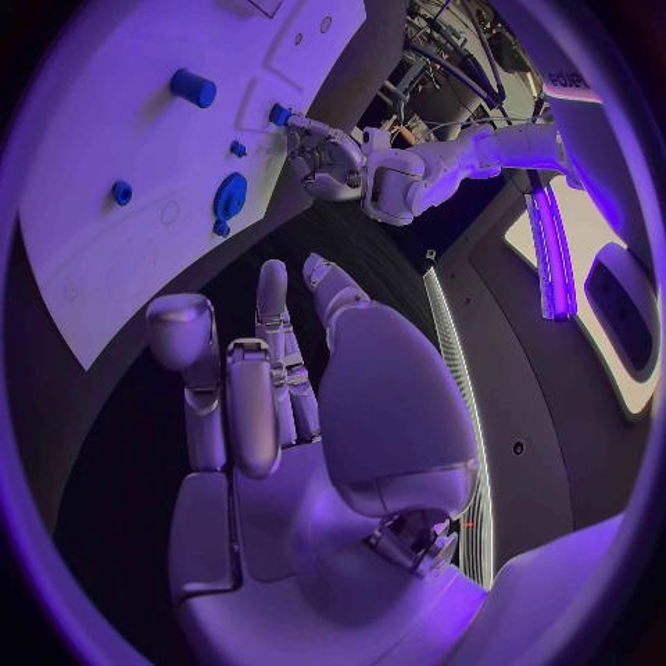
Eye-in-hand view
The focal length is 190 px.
(1) Depth reading at pixel (493, 350) (m)? Reply in plain English.
Solution: The depth of pixel (493, 350) is 1.26 m.
(2) Say how far pixel (493, 350) is from pixel (440, 224). Measure in m. Reply in plain English.
Solution: In the real scene, pixel (493, 350) and pixel (440, 224) are separated by 1.99 m, point to point.
(3) What depth would a depth sensor at the camera report for pixel (480, 218) (m)? Reply in plain English.
Solution: Pixel (480, 218) sits 2.18 m from the camera.
(4) Checking: how far is pixel (440, 224) from my camera right now (m)? Reply in plain English.
Solution: Pixel (440, 224) is at a depth of 2.49 m.
(5) does the camera sit more than 4 m from pixel (464, 329)
Yes or no?
Solution: No
(6) Give the 3D distance separating pixel (183, 239) and pixel (464, 329). Measure in m. Reply in plain English.
Solution: The estimated distance from pixel (464, 329) to pixel (183, 239) is 2.18 m.
